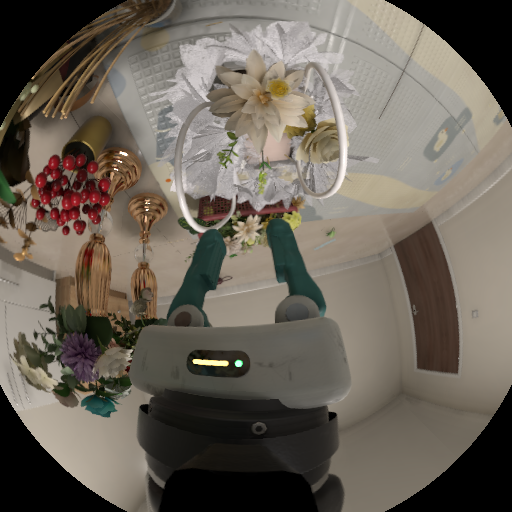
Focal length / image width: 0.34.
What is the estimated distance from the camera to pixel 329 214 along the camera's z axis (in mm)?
758

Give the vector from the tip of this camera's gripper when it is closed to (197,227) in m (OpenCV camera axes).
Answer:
(-0.055, -0.017, 0.053)

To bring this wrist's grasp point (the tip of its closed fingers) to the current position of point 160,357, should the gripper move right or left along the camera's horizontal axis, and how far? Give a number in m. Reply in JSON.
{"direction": "left", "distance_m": 0.023}

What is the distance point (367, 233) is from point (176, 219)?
1340mm

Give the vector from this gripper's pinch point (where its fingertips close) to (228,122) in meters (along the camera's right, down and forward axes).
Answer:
(-0.020, -0.121, 0.014)

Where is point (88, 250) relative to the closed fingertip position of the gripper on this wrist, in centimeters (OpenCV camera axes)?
(-26.8, 0.4, 6.7)

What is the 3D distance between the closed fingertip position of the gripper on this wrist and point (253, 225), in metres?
0.337

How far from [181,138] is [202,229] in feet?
0.335

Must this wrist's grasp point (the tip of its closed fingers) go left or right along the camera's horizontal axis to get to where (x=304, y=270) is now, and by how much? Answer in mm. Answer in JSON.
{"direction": "right", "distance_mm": 31}

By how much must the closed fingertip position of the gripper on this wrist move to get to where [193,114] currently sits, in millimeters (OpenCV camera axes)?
(-51, -119, -6)

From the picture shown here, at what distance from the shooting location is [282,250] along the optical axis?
0.093 metres

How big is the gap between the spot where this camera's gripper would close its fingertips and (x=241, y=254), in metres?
0.947

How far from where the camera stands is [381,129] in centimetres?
29.7

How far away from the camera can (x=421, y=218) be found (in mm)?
1096

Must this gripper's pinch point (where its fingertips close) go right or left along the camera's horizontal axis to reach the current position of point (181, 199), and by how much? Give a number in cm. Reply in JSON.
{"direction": "left", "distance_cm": 6.0}

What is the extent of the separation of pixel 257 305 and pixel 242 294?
0.223 meters

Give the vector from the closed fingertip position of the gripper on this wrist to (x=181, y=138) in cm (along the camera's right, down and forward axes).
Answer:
(-5.7, -8.9, -0.6)

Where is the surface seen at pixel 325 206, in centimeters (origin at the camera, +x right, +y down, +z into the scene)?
(29.9, -21.3, 68.1)

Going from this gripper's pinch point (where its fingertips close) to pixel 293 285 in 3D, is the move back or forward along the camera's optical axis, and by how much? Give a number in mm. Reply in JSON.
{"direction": "back", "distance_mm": 45}

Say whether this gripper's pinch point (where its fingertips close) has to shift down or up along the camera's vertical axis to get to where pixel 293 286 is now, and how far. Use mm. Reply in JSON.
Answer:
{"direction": "down", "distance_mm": 27}
